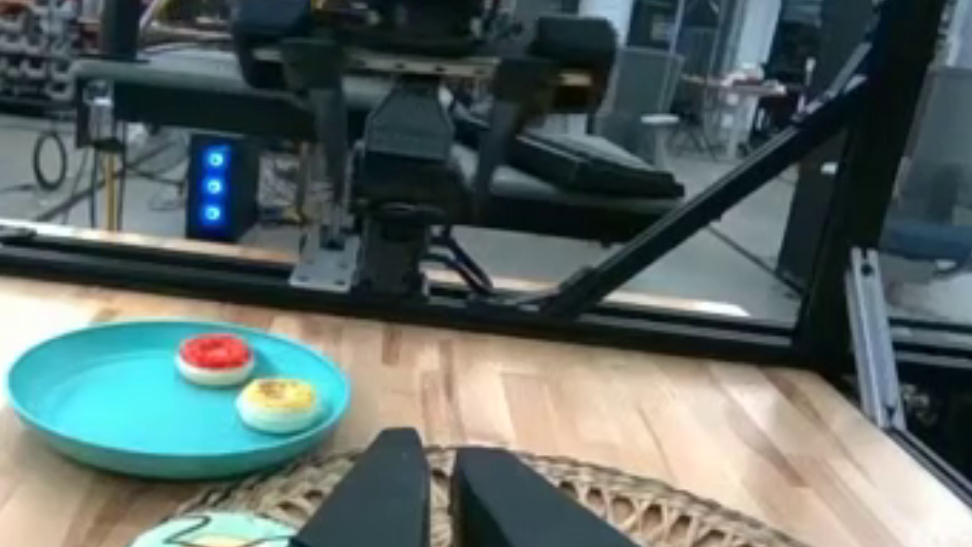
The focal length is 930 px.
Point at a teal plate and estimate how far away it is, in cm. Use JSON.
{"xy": [101, 391], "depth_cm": 46.6}
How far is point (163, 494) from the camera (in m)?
0.378
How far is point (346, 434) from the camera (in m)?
0.453
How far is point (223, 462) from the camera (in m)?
0.383
